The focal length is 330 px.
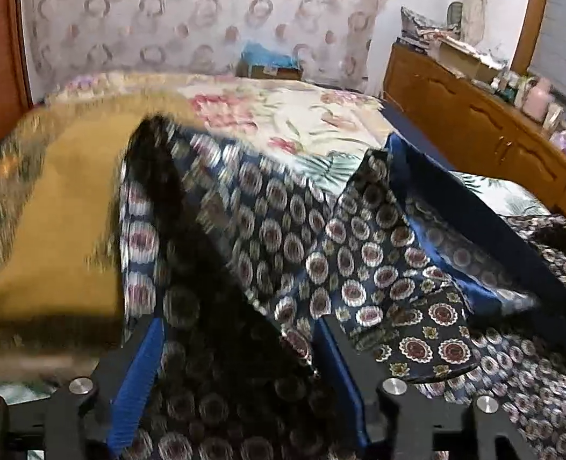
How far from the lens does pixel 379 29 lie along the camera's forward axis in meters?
1.85

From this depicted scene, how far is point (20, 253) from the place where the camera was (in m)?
0.12

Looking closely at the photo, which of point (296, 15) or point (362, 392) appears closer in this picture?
point (362, 392)

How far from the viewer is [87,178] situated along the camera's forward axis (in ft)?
0.56

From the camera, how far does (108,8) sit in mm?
1335

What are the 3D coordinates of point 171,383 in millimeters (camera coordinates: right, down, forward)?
(-45, 65, 123)

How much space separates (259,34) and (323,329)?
1981 millimetres

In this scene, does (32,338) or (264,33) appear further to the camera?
(264,33)

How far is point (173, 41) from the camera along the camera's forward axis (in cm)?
158.6

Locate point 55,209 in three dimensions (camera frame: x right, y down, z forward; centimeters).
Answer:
(-12.2, -1.2, 14.9)

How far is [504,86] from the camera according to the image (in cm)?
144.7

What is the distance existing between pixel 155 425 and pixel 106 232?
9.1cm

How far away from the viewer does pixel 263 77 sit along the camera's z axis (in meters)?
1.65

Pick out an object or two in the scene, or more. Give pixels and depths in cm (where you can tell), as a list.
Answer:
- garment [272,228]
- tan pillow [57,228]: 13.9 cm

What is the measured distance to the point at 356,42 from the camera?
183.8cm

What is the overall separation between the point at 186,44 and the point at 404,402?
1982 millimetres

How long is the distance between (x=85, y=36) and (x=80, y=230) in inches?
76.22

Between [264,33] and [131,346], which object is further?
[264,33]
